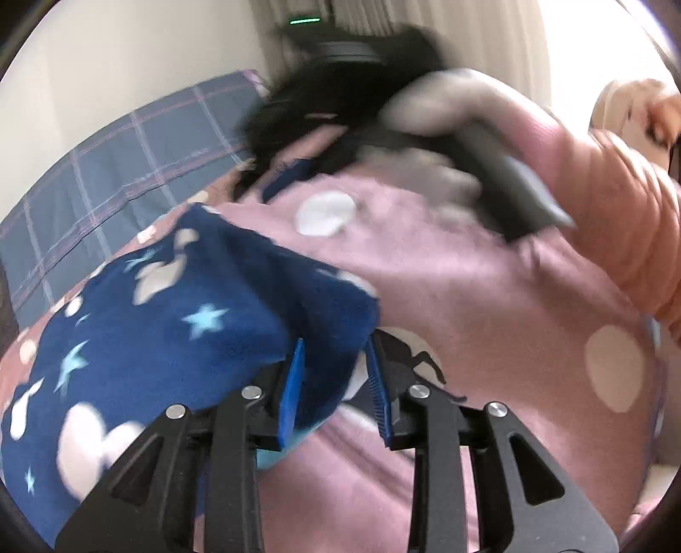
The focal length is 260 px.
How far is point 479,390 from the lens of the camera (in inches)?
4.29

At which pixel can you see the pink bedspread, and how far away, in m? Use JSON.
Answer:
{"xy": [490, 306], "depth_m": 0.141}

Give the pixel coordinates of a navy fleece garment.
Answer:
[179, 323]

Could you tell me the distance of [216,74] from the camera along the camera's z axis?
3.107 feet

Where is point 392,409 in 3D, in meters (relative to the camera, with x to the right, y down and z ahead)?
(0.016, 0.038, 0.066)

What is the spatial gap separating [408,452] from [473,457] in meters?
0.045

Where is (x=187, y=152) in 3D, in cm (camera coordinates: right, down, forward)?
(-58.8, -48.7, 81.4)

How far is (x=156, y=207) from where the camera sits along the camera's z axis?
0.727 m

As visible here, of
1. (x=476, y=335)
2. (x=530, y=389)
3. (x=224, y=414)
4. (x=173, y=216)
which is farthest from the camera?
(x=173, y=216)

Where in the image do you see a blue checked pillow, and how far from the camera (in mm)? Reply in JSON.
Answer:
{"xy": [128, 170], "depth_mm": 684}

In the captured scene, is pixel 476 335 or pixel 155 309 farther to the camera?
pixel 155 309

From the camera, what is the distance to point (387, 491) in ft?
0.266

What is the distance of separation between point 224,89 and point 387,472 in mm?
1366

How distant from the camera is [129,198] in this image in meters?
0.683

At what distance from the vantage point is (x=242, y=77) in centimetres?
94.5

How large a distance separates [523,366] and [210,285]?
8.02 inches

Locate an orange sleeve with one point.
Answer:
(613, 221)

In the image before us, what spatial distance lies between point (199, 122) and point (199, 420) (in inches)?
46.13

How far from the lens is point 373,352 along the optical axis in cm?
9.4

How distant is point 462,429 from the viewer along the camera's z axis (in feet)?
0.193

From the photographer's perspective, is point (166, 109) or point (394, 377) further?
point (166, 109)
